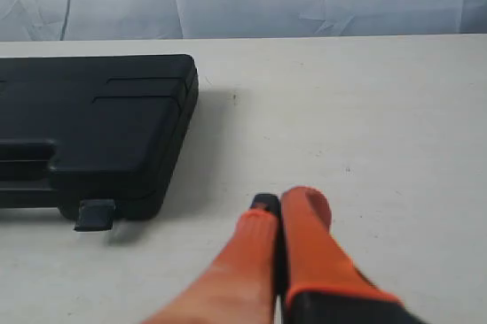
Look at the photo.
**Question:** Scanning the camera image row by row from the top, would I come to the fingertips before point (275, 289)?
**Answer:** yes

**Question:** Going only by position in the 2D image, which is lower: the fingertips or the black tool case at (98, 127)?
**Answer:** the fingertips

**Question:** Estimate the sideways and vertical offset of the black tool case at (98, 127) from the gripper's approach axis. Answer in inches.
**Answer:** 6 inches to the left / 3 inches down

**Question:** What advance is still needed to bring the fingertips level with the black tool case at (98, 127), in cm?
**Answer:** 26 centimeters

